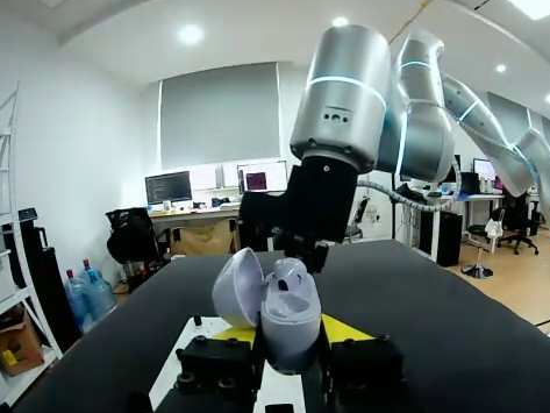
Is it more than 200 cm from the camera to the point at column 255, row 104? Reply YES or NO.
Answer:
YES
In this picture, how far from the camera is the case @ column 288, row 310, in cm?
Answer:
Looks like 10 cm.
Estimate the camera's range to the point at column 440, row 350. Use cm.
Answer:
That's 20 cm.
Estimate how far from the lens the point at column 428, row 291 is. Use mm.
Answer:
Approximately 342 mm.
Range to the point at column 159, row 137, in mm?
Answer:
2864 mm, roughly.
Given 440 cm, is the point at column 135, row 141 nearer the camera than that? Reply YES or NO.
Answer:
YES
